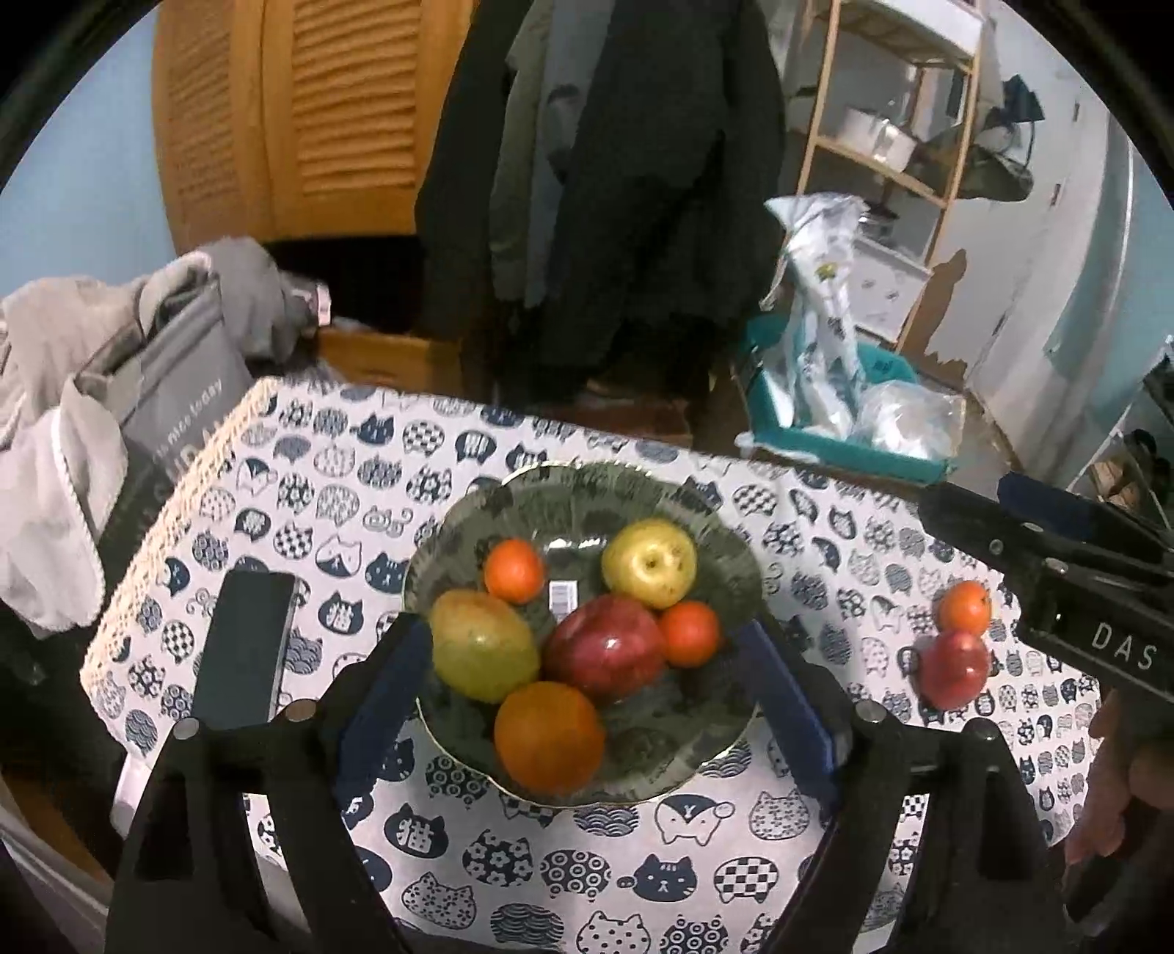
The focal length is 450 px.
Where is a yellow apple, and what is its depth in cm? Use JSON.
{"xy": [649, 562], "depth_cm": 27.4}
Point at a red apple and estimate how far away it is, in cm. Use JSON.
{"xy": [605, 654], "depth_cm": 24.2}
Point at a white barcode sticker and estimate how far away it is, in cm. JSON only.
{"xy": [563, 596], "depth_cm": 33.3}
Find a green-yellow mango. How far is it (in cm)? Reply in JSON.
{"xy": [482, 644], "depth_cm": 24.0}
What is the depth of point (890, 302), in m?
0.618
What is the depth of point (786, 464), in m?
0.531
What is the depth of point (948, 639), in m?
0.277
